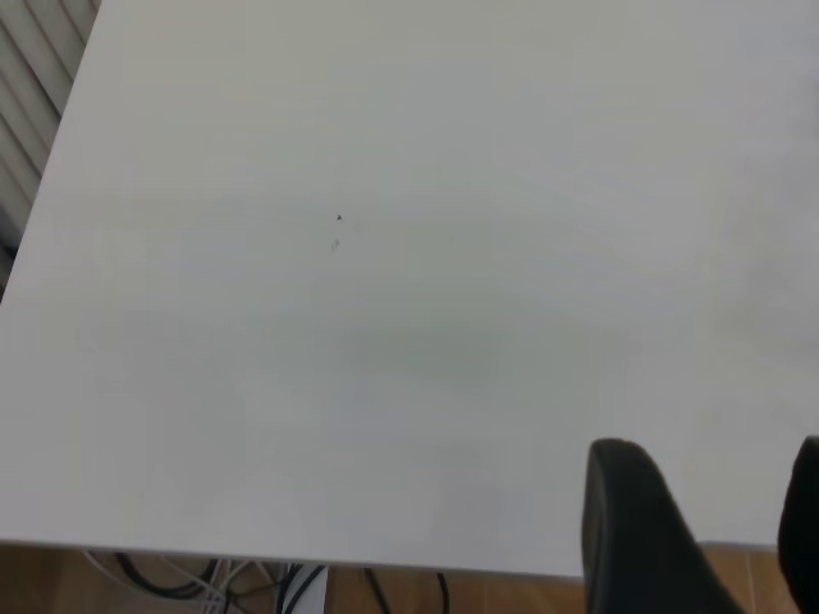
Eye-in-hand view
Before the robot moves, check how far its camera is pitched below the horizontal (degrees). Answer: 63 deg
